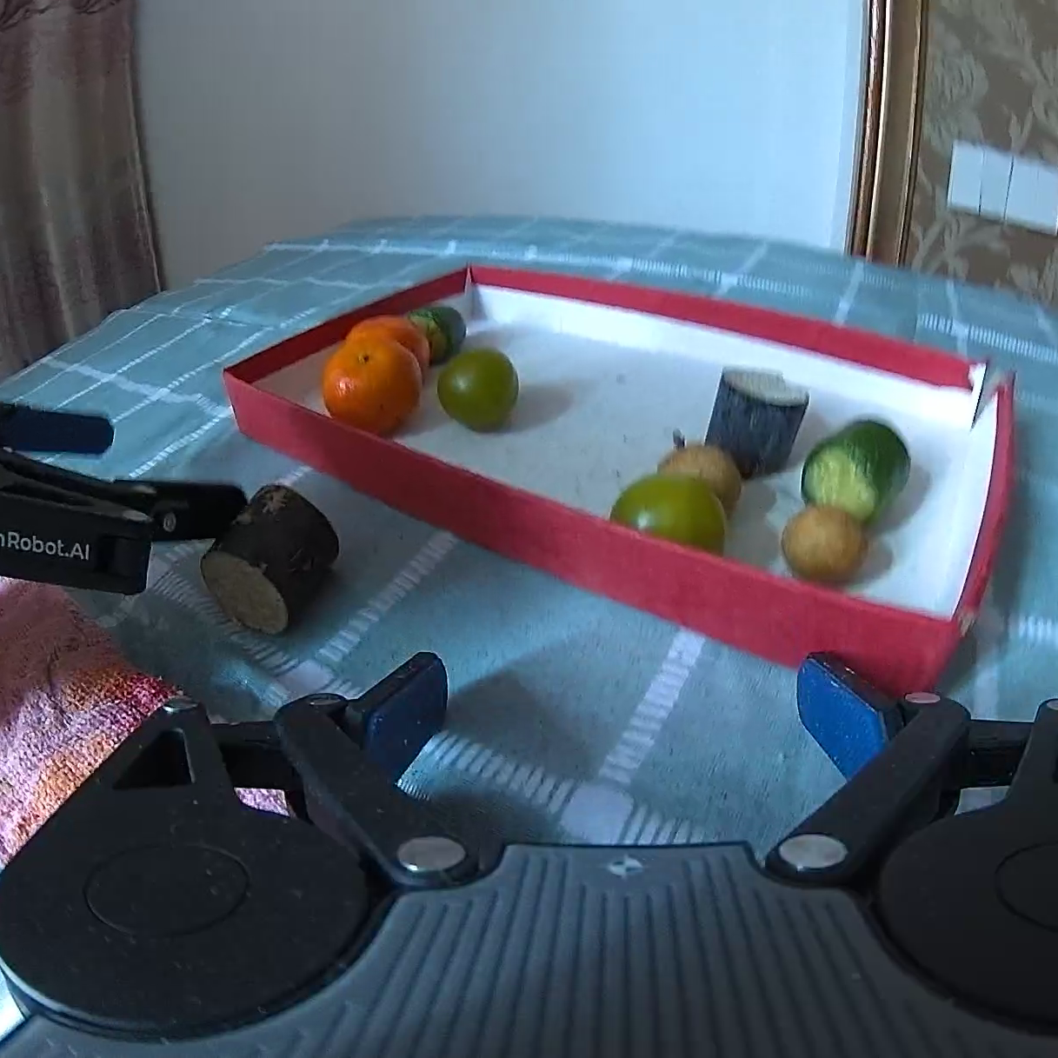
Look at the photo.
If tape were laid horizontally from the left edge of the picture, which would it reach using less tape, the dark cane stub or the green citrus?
the green citrus

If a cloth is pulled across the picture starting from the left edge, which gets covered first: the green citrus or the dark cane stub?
the green citrus

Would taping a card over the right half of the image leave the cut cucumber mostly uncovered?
no

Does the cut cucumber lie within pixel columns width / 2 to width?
yes

